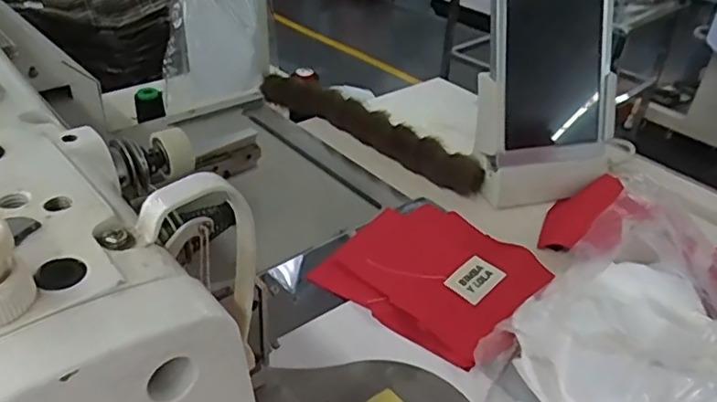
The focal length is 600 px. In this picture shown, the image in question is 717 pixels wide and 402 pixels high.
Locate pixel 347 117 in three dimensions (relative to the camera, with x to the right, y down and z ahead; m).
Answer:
(-0.015, -0.109, 0.782)

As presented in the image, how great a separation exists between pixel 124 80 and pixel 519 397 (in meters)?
1.345

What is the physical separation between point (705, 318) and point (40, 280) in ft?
1.598

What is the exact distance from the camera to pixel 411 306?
504 mm

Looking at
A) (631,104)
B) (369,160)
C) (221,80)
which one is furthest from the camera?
(631,104)

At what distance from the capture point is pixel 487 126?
2.172 ft

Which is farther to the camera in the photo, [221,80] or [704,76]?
[704,76]

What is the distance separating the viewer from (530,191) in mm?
670

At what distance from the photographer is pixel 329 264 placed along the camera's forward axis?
21.36 inches

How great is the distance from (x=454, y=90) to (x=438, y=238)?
0.401m

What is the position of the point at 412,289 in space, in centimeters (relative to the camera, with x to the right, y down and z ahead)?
(4.7, 7.7, 52.1)

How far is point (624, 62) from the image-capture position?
7.181ft

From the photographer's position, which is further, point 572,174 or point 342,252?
point 572,174

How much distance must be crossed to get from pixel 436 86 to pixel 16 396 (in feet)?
2.870

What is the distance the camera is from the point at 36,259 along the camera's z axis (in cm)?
16.0

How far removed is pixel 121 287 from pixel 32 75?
0.587 meters

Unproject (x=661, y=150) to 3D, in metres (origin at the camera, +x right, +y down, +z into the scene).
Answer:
(1.252, -0.210, 2.470)

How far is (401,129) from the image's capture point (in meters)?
0.740

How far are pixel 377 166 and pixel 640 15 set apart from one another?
1592 millimetres

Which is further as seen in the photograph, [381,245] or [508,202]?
[508,202]

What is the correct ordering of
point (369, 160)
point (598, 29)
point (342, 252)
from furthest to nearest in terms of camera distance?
point (369, 160), point (598, 29), point (342, 252)

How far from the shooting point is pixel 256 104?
830mm

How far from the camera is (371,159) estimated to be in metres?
0.743
